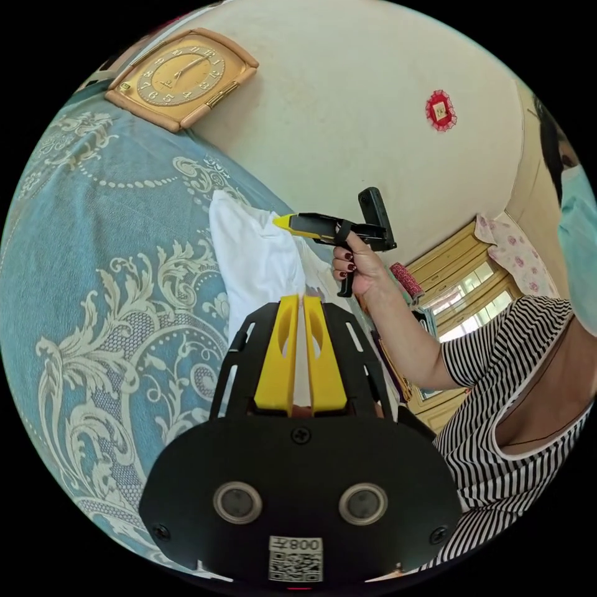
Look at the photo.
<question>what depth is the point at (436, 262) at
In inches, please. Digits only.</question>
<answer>76.7</answer>
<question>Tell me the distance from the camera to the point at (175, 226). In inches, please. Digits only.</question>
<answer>9.7</answer>
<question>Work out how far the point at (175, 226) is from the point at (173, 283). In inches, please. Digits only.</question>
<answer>5.0</answer>
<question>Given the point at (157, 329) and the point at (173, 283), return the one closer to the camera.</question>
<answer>point at (157, 329)</answer>
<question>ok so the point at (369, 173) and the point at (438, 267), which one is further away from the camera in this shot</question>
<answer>point at (438, 267)</answer>
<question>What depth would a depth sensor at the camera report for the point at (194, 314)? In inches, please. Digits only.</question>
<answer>8.3</answer>
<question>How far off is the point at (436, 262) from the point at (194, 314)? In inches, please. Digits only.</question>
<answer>107.2</answer>
